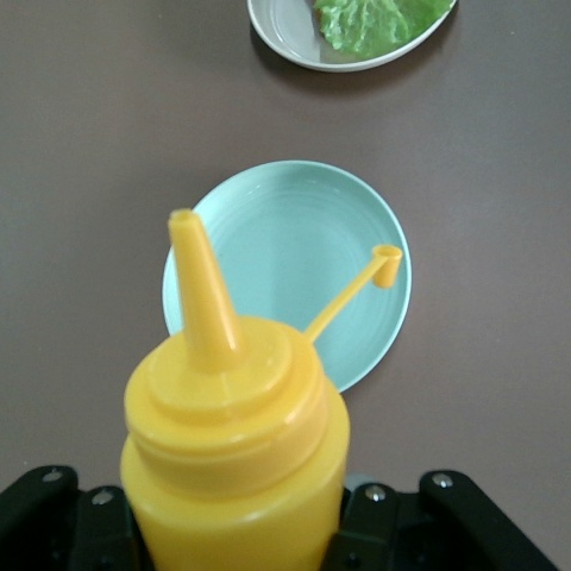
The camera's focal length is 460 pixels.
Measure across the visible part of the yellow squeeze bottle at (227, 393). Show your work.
Real size ≈ 4.9 cm
Edge pixels: (127, 387), (343, 401)
Size in pixels = √((343 - 127)² + (401 - 387)²) = 216 px
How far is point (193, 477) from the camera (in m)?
0.09
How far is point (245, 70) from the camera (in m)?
0.44
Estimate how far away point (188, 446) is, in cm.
8.2
